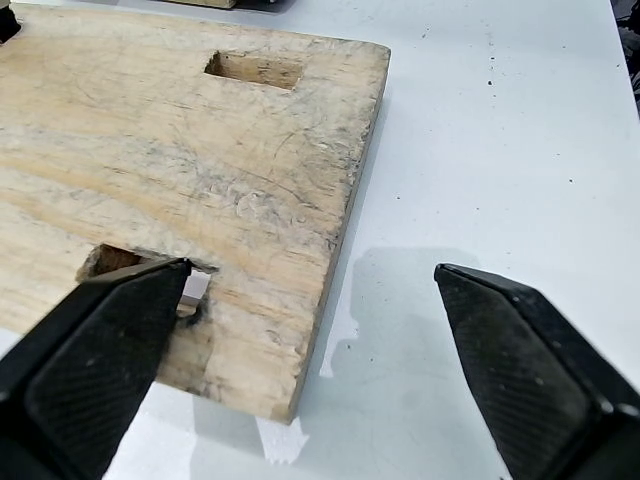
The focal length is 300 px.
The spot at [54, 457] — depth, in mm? 117 millimeters
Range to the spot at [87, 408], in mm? 128 millimeters
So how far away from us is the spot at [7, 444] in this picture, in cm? 10.3 centimeters
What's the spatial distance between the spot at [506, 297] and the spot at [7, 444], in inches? 7.0 inches
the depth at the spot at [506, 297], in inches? 3.9 inches
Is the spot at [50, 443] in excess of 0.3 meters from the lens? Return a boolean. False
